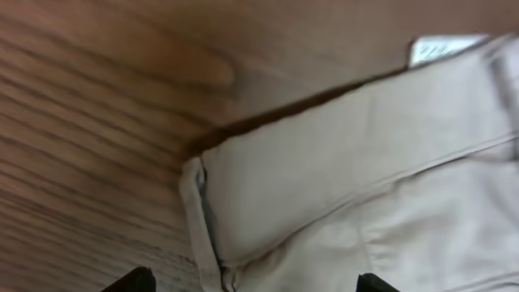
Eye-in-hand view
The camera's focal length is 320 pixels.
Operator: The pale tag at (442, 48) stays put; if you carried the waistband at (334, 154) there, would you move it right or left across the image?
Robot: Right
Operator: Across the image, toward the pale tag at (442, 48), which way does the shorts at (362, 222) need to go? Left or right?
Robot: Right
Operator: The direction from the waistband at (334, 154) to the shorts at (362, 222) in the image: down or up?
Robot: Down
